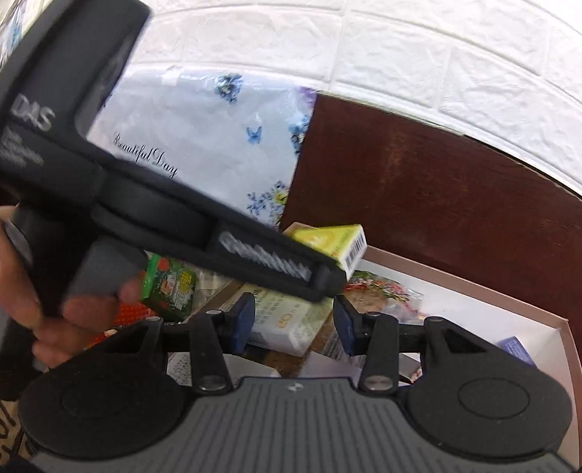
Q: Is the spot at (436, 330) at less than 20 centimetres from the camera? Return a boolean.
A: True
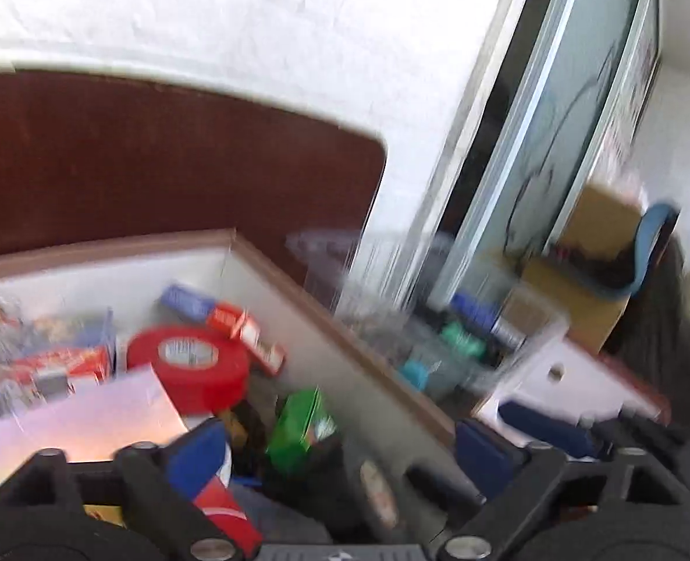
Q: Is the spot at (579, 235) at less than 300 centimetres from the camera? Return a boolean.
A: True
